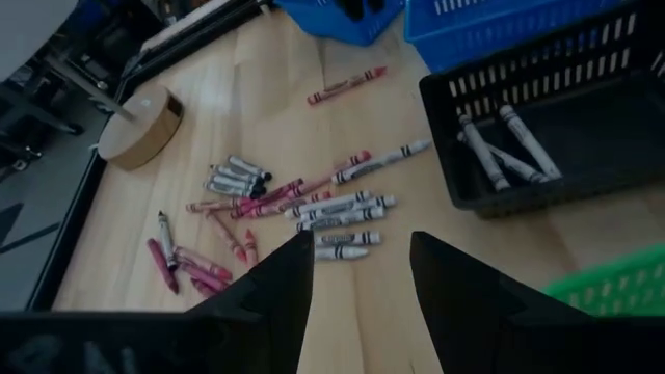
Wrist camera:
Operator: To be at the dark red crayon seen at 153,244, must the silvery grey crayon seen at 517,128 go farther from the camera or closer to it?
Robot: farther
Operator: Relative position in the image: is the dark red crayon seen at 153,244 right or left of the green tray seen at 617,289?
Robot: left
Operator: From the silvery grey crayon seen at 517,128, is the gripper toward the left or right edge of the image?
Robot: left
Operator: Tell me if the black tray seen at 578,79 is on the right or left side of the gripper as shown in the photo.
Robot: right
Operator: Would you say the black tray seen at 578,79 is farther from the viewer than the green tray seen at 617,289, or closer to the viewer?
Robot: farther
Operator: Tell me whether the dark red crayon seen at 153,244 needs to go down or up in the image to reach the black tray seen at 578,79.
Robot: up
